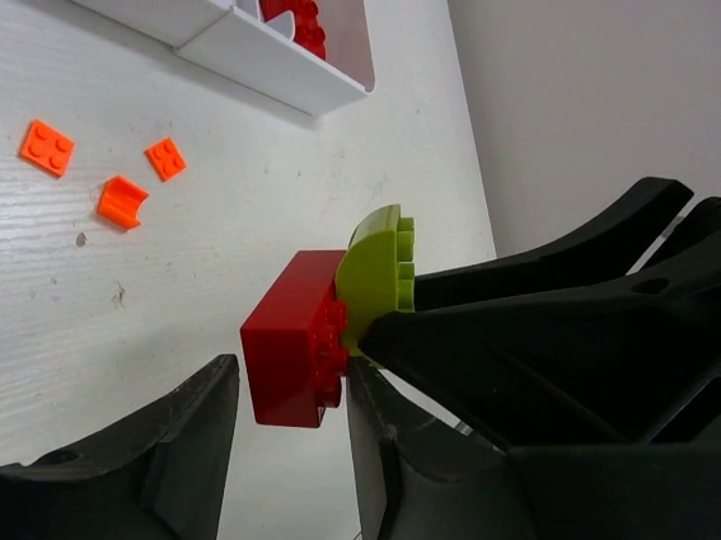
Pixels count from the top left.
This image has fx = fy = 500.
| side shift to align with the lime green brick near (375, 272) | 0.9 inches to the right |
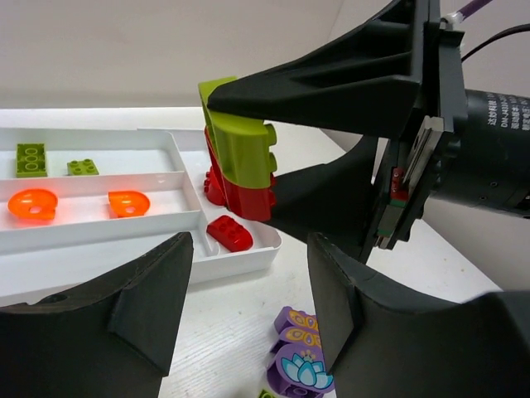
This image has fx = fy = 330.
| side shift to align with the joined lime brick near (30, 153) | 11.9 inches to the left |
